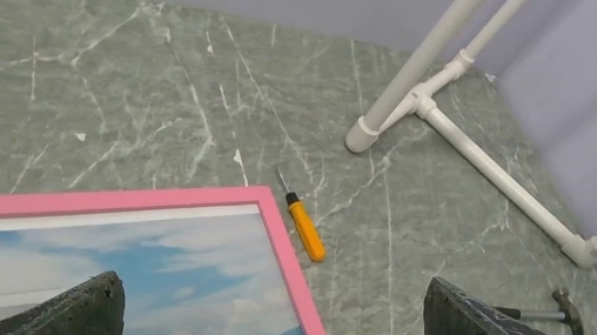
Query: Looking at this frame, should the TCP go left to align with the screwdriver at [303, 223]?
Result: No
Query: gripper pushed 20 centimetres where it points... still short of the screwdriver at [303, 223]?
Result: Yes
